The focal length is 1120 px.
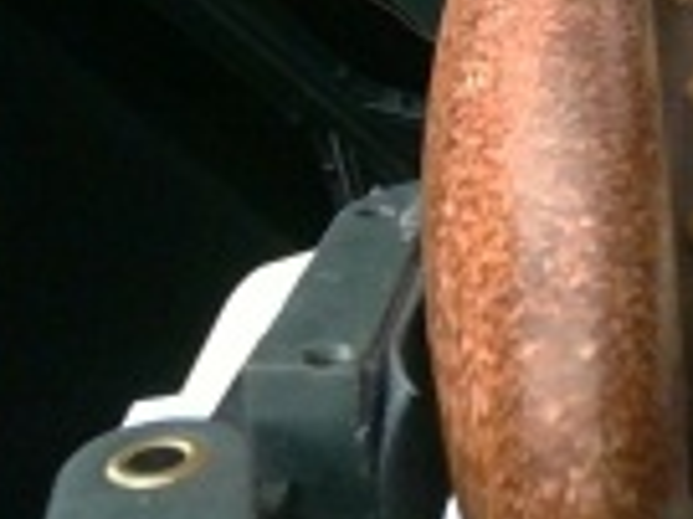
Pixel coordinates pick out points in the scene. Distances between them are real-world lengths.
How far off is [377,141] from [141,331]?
0.399 metres

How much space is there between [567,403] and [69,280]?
1.452m

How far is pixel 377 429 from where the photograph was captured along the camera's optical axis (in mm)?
80

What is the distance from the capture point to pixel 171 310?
5.103ft

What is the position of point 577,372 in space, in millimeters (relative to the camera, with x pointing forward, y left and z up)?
(66, -14, -7)

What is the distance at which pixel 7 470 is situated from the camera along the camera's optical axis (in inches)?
54.93

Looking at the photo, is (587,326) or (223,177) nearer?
(587,326)

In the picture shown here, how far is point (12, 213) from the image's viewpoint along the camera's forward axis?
4.740ft

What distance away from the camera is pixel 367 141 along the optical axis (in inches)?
62.46

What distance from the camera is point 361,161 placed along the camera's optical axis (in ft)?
5.294

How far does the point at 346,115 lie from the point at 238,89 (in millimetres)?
183

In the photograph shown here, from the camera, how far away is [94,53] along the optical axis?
153.3cm

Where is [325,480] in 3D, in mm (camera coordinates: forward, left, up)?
(80, 1, -15)

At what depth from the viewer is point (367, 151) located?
1601 millimetres

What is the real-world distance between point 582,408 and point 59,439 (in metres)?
1.428
